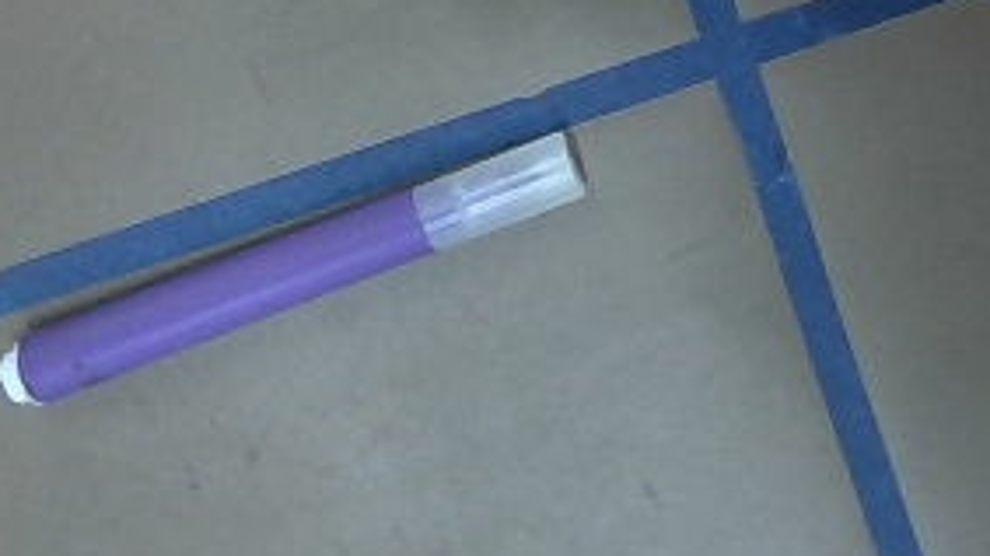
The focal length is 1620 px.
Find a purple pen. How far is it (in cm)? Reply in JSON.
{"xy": [330, 253], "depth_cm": 34.6}
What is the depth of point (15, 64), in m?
0.34
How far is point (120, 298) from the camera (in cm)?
34.7
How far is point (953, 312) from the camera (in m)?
0.37
